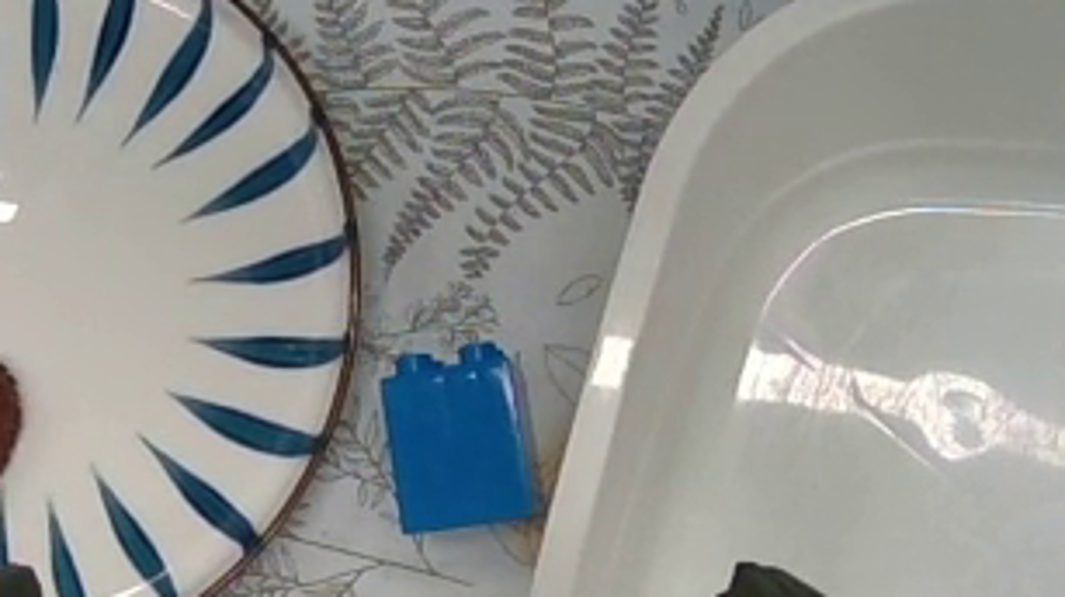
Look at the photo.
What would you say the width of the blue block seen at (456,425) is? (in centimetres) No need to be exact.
3 centimetres.
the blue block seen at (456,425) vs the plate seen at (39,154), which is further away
The plate.
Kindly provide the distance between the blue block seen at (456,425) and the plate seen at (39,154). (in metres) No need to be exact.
0.15 metres.
